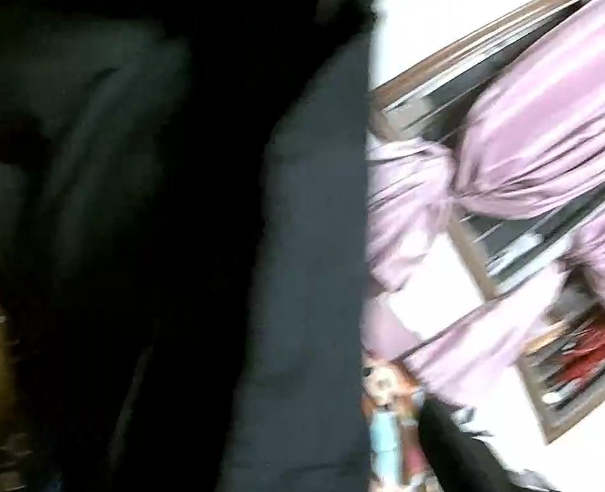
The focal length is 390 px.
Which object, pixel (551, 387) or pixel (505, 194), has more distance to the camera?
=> Pixel (551, 387).
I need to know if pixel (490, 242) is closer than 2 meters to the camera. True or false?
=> True.
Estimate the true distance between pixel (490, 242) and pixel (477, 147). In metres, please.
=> Around 0.4 meters.
